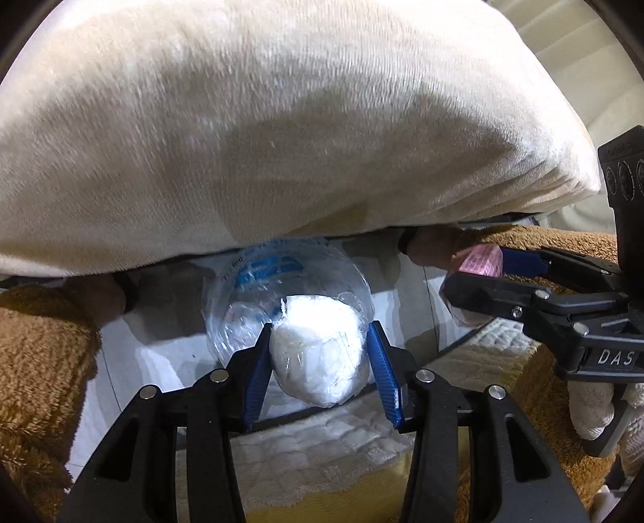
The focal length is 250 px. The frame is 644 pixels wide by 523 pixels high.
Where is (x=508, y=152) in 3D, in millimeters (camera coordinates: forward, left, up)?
(114, -118, 75)

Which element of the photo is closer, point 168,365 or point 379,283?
point 168,365

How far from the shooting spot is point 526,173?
0.148 m

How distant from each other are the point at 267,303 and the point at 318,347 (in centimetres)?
37.4

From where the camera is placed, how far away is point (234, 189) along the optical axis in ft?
0.319

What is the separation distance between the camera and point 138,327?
1.239ft

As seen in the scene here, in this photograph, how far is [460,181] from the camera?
142mm

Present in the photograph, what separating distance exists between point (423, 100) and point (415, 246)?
0.444 meters

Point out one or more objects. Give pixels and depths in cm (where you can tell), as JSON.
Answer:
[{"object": "white knit glove", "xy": [592, 406]}, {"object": "big cream plush cushion", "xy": [281, 120], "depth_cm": 6.9}]

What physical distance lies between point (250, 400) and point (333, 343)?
0.136 ft

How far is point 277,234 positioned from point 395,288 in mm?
458

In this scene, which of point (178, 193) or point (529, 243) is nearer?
point (178, 193)

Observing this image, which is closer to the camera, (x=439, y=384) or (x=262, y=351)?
(x=439, y=384)

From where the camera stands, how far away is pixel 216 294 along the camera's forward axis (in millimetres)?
309

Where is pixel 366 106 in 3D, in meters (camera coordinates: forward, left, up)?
(0.072, -0.015, 0.056)

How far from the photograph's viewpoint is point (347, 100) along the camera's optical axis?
0.069 meters

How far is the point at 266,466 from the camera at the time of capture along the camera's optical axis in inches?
9.24

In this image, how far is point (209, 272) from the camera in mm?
439
